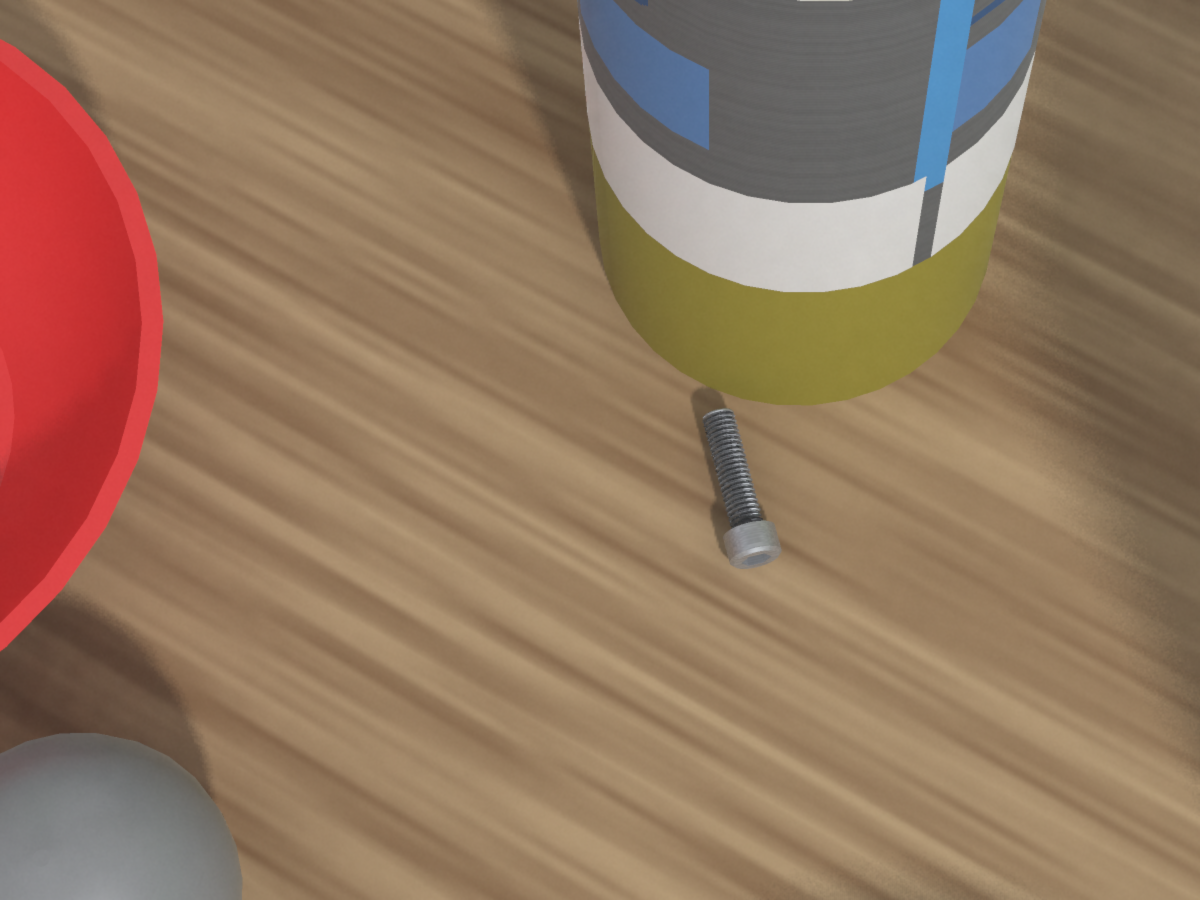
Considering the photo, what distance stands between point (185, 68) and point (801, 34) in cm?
15.4

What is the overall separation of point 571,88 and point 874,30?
12.7 centimetres

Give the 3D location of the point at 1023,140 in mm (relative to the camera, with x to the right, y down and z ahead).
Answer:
(65, -48, 415)

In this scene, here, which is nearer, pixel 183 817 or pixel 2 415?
pixel 183 817

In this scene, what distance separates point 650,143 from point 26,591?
106 millimetres

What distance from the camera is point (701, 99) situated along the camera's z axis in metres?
0.320

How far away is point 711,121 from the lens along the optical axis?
32.4 cm

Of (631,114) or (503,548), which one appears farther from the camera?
(503,548)

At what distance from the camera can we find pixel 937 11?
0.300 m

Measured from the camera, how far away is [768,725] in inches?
15.03

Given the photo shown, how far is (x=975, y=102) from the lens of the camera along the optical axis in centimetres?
32.8

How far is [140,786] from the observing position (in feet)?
1.128

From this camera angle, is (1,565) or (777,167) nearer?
(777,167)

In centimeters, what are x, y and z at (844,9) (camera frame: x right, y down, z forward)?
(2.7, -4.8, 29.4)

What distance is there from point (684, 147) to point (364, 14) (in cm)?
10.9

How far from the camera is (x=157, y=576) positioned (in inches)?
15.50

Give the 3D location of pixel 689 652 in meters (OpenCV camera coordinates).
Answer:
(0.013, 0.029, 0.386)

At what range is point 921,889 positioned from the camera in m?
0.372

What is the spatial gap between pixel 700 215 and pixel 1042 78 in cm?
9.3

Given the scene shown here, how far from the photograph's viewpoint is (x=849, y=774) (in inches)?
14.91
